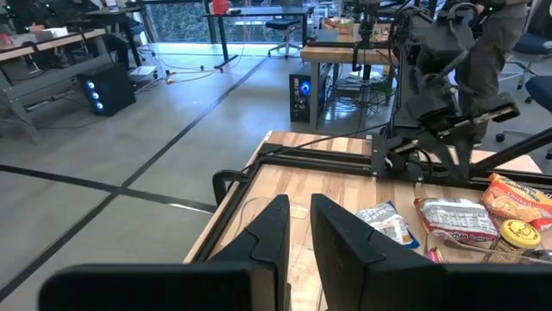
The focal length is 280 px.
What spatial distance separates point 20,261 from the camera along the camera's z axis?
161.0 centimetres

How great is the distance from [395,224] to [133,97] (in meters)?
3.771

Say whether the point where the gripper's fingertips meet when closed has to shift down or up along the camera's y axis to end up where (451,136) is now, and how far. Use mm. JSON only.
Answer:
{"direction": "up", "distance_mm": 51}

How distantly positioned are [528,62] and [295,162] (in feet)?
12.065

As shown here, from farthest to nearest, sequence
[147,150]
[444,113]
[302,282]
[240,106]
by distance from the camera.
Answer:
[240,106], [147,150], [302,282], [444,113]

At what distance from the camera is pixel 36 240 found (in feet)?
5.684

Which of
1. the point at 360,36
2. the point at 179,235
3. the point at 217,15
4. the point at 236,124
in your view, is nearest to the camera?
the point at 179,235

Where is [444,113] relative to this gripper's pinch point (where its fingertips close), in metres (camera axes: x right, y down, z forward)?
(0.245, -0.087, 0.313)

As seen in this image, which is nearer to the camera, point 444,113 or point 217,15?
point 444,113

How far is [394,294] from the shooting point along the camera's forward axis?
48mm

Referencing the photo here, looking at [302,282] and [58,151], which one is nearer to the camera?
[302,282]

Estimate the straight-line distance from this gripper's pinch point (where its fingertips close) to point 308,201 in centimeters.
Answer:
57.5

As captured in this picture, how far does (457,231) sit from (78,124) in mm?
3696

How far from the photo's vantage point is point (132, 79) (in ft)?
13.291

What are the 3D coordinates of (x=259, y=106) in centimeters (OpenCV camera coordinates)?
(-21.3, -59.0, 321.2)

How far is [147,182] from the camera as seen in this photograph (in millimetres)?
2179

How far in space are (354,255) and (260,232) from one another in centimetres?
2.4

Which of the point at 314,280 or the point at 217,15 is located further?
the point at 217,15

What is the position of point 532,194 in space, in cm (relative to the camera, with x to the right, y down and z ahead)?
(54.2, 7.8, 58.7)

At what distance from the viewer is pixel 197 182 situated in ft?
7.024

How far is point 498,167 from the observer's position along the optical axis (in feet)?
2.362

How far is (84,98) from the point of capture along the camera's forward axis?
11.712ft

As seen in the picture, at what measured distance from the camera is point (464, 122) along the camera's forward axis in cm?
40.6

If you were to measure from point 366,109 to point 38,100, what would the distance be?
3.558m

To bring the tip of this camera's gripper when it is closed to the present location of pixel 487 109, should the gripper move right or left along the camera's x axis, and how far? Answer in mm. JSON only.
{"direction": "right", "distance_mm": 281}

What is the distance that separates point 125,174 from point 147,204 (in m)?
0.494

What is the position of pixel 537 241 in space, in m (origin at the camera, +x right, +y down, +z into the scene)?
(0.395, 0.126, 0.420)
